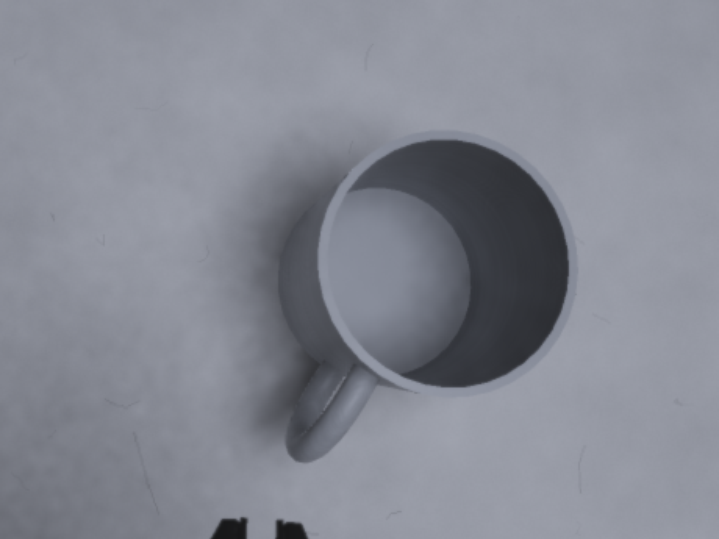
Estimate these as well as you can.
- Which would be closer to the fingertips, the mug or the spot at pixel x=716, y=472?
- the mug
